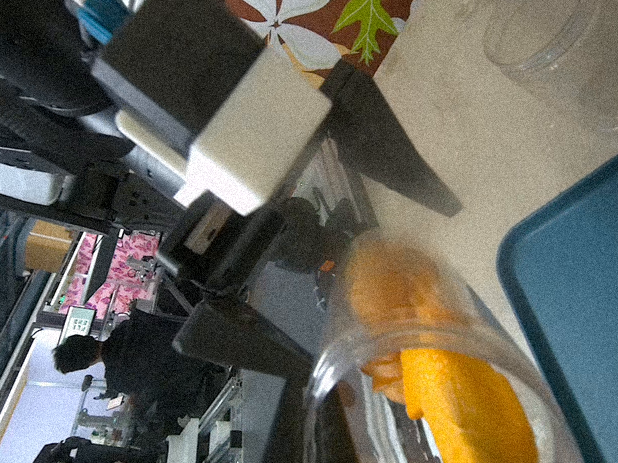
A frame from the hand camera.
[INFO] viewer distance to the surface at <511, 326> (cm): 30.4
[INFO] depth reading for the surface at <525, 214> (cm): 31.2
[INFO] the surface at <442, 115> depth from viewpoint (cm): 43.4
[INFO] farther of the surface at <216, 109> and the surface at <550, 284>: surface at <550, 284>
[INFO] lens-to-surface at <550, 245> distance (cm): 28.5
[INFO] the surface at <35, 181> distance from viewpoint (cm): 33.6
